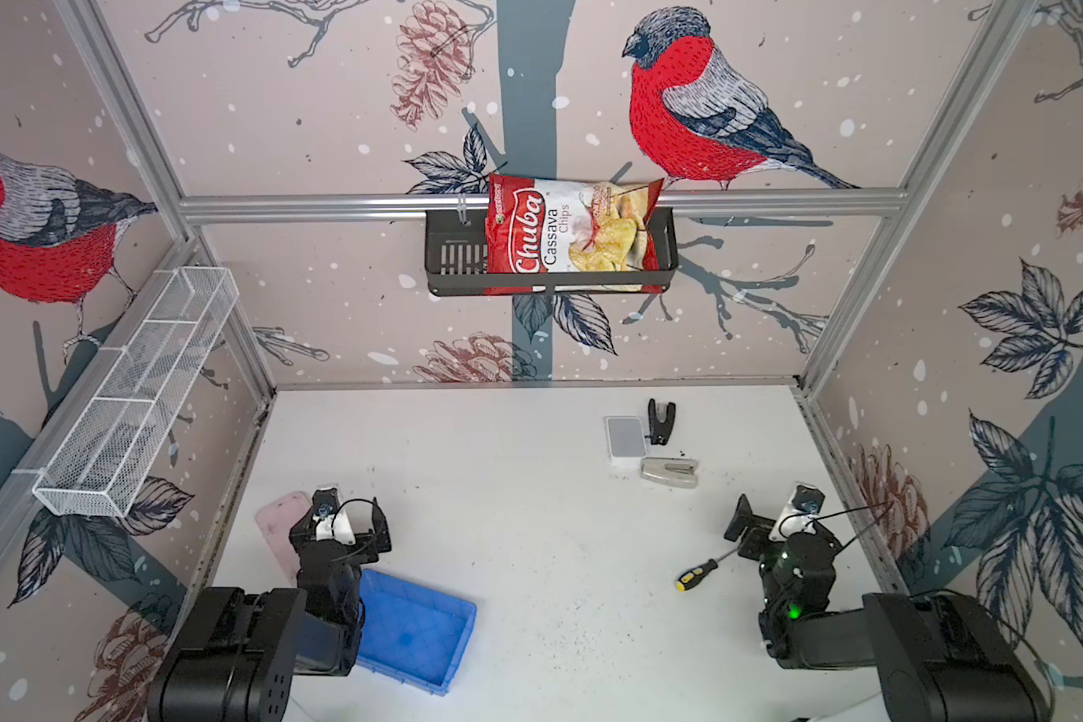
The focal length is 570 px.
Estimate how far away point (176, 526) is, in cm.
96.6
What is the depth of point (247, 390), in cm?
122.7
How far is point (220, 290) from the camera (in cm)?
89.1
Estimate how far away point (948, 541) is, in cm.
88.4
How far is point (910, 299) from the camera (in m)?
0.98
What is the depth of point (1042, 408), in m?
0.71
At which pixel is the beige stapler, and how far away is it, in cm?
(677, 472), 106.2 cm
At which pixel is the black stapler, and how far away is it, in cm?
(659, 429), 113.4 cm
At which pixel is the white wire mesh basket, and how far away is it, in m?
(140, 381), 0.808 m
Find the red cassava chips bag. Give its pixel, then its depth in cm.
(536, 224), 89.2 cm
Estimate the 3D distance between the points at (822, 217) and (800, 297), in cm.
16.3
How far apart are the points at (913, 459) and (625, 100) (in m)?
0.78
